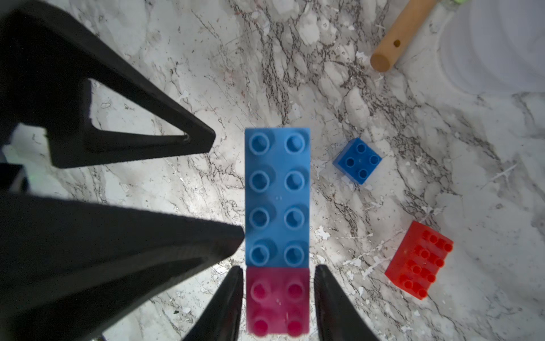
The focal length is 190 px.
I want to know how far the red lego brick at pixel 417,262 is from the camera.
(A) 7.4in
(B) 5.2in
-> A
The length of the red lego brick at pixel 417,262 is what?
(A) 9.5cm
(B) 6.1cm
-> B
